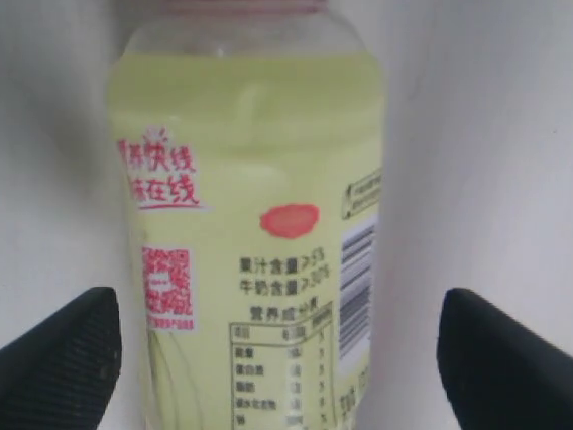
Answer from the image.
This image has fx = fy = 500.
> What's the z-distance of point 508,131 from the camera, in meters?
approximately 0.211 meters
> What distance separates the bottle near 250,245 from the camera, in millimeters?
approximately 98 millimeters
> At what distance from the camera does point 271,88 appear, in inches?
approximately 3.5 inches
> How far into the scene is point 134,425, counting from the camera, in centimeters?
approximately 16.7 centimeters
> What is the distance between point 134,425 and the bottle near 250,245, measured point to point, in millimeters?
approximately 103 millimeters
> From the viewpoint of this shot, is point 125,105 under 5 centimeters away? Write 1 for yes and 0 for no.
0
